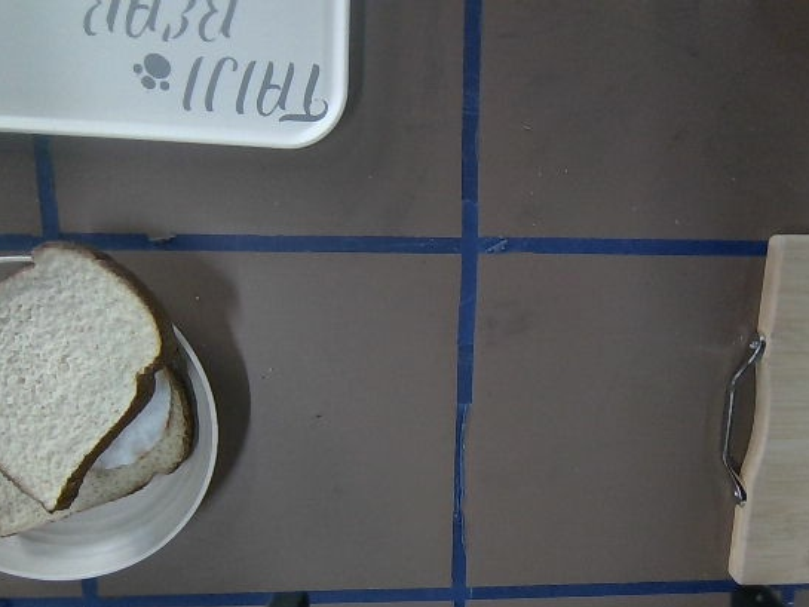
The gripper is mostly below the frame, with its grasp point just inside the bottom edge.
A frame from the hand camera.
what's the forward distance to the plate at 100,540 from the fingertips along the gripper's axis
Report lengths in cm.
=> 26.5 cm
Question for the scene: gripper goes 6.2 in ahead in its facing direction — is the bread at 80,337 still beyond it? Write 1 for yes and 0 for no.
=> 1
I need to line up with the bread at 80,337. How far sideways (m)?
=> 0.221 m to the left
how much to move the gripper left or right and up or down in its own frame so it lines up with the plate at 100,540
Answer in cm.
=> 24.2 cm to the left / 8.9 cm down
